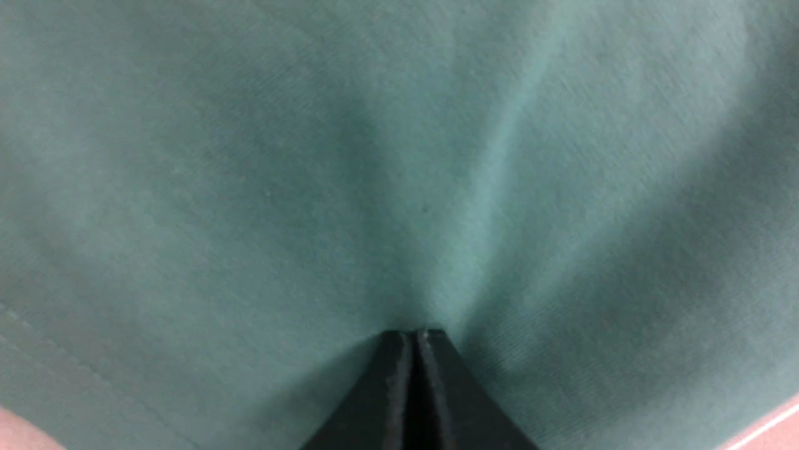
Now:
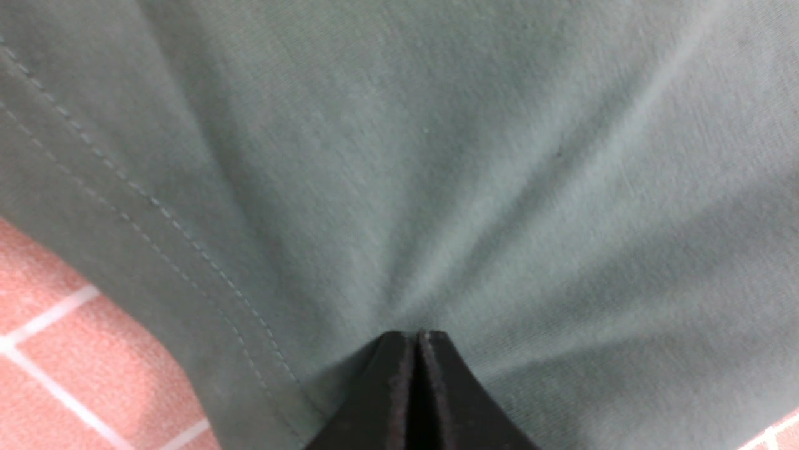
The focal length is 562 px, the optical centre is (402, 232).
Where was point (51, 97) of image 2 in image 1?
out of view
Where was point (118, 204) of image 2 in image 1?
out of view
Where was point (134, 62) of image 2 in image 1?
out of view
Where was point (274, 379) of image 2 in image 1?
out of view
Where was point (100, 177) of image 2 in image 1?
out of view
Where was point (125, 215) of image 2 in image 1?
out of view
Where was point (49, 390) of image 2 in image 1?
out of view
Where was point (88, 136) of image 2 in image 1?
out of view
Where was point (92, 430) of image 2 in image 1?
out of view
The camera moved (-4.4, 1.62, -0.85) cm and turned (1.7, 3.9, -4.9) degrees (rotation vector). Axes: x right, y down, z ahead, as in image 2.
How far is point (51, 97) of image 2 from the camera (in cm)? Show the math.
In image 1: out of view, so can't triangulate
Estimated depth ≈ 9.7 cm
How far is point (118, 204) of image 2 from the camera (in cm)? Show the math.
In image 1: out of view, so can't triangulate
Estimated depth ≈ 10.2 cm
